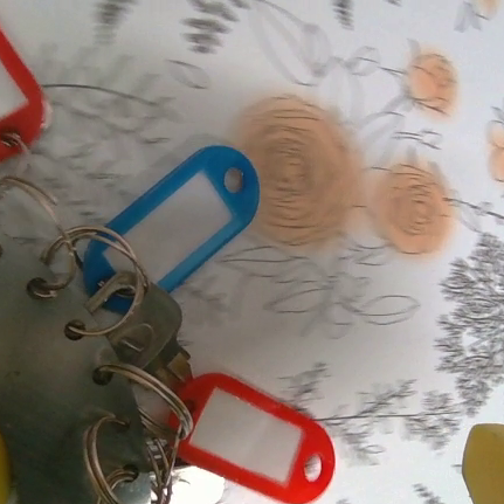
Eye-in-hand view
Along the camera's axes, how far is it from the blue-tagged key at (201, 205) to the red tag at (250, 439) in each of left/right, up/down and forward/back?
1.2 cm right; 5.9 cm down; 0.5 cm forward
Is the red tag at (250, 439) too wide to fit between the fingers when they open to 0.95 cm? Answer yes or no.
yes
